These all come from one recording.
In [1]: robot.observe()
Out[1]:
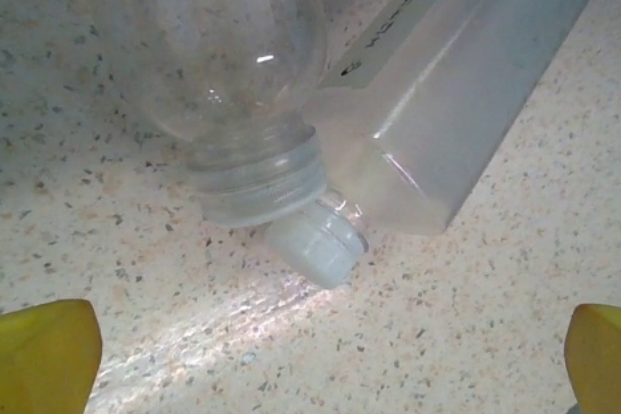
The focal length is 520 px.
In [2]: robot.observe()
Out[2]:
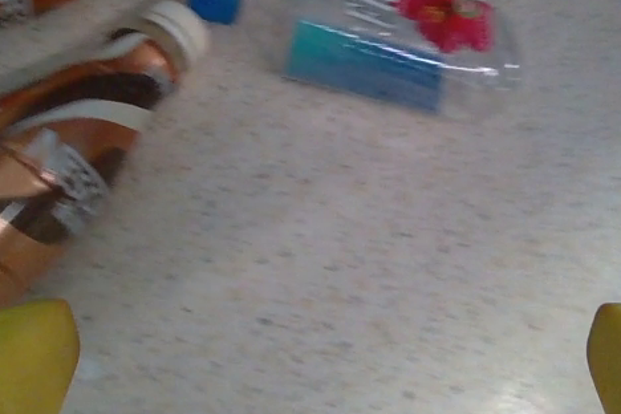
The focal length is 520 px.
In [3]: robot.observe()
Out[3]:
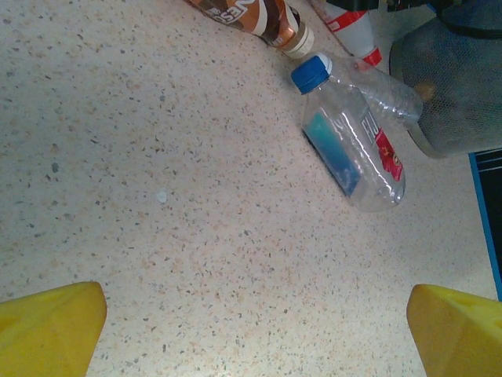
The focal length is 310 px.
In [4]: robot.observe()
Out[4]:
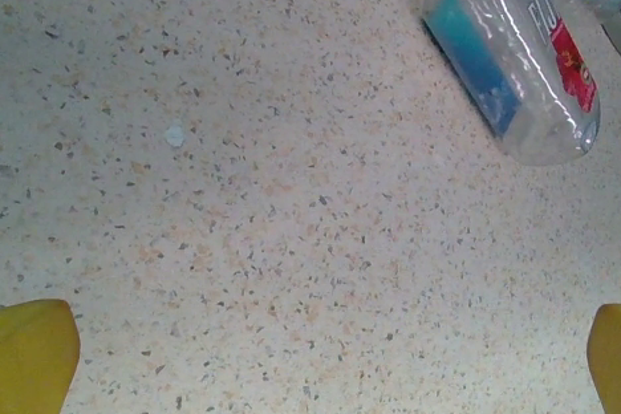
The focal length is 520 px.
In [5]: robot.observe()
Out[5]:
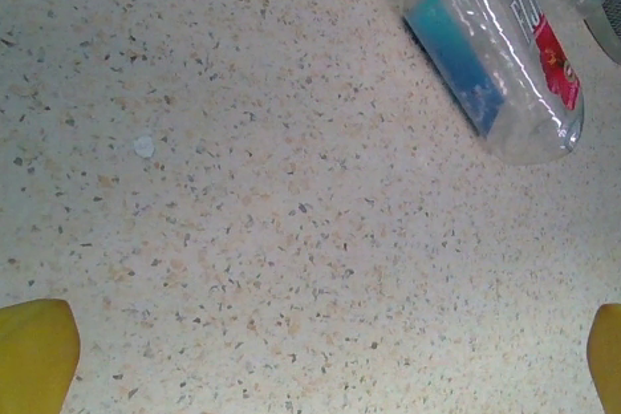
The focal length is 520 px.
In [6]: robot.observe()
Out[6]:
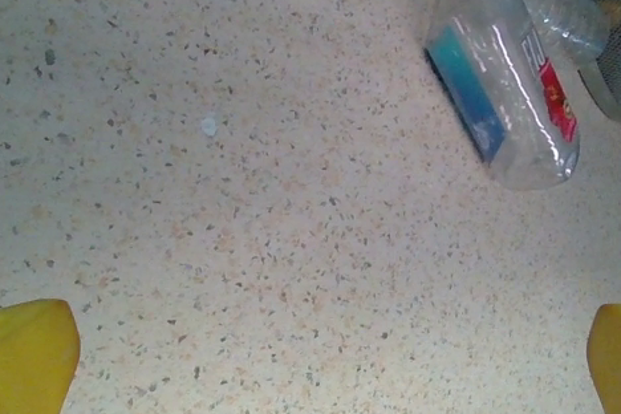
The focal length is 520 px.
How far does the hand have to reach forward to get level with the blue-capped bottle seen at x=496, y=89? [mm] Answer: 218 mm
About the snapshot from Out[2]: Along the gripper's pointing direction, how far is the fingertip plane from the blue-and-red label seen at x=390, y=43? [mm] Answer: 164 mm
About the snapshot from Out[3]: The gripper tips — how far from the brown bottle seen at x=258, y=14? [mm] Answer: 228 mm
